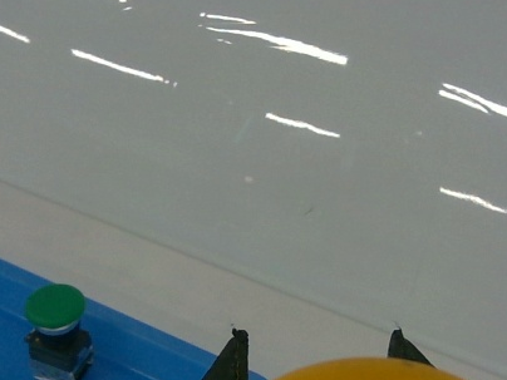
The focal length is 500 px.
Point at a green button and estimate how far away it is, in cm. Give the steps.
Location: (54, 305)
Opposite edges: (25, 306), (84, 306)
Span in the image = 84 − 25 = 59 px
True span ≈ 3.7 cm
Depth = focal length × true span / span in the image = 500 × 3.7 / 59 = 31.4 cm
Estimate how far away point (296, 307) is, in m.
0.481
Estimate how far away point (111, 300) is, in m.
0.440
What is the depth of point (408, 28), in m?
0.422
